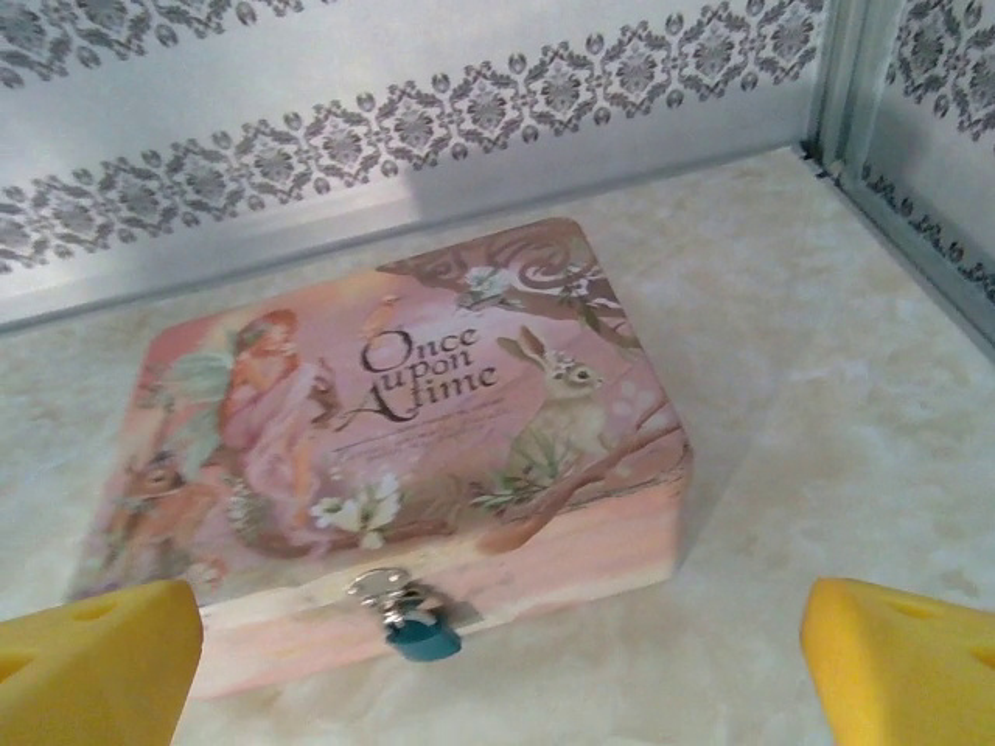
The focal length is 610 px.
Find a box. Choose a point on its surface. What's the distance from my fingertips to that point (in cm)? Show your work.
Where the fingertips would meet: pixel (501, 610), depth ≈ 9.3 cm
Box: pixel (451, 415), depth ≈ 25.4 cm
Forward = object depth − fingertip depth = 25.4 − 9.3 = 16.1 cm
Right of the fingertips ≈ -2.0 cm
Down from the fingertips ≈ -2.0 cm
Distance = √(forward² + right² + down²) = √(16.1² + (-2.0)² + (-2.0)²) = 16.3 cm
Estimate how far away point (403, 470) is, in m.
0.241
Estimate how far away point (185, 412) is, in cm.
28.8
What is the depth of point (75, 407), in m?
0.448
